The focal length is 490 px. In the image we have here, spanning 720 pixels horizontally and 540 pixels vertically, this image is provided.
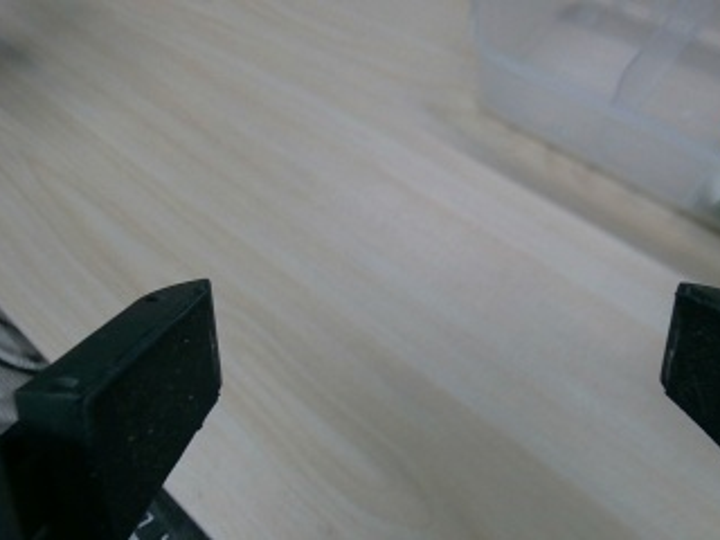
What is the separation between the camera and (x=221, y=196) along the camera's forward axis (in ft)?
0.957

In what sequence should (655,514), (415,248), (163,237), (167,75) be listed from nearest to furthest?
(655,514), (415,248), (163,237), (167,75)

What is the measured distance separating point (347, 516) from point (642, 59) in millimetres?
305

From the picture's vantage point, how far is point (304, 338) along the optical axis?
0.798 ft

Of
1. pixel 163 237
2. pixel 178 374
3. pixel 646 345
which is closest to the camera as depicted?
pixel 178 374

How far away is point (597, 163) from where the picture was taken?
0.250 m

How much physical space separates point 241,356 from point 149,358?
178 millimetres

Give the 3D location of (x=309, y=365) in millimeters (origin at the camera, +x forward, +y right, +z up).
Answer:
(237, -24, -46)

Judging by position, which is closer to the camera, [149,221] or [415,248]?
[415,248]

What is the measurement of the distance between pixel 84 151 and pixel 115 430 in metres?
0.314

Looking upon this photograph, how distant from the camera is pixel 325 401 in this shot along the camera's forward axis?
0.228 metres

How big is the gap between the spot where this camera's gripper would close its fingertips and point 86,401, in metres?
0.072

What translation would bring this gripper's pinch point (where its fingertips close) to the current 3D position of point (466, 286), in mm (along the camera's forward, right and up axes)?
(130, 36, -2)

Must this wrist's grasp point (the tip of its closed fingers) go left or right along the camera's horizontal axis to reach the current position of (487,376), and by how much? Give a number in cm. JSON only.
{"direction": "right", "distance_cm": 4.1}

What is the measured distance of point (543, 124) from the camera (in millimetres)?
257

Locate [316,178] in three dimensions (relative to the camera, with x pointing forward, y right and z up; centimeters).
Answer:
(28.6, -2.5, 5.3)

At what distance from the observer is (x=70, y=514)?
6.3 centimetres

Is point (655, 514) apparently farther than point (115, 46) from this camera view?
No

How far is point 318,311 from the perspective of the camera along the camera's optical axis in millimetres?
249

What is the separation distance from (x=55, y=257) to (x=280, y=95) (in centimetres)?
16.4

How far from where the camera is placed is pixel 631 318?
0.221 meters

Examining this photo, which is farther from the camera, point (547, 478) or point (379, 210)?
point (379, 210)

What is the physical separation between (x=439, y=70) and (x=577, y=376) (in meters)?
0.206

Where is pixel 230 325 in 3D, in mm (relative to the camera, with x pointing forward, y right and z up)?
(253, -65, -28)

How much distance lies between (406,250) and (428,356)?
0.058 m

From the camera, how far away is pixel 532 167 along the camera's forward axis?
266mm

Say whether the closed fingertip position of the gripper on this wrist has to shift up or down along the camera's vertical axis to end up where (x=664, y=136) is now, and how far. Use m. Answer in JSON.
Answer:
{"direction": "up", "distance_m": 0.065}
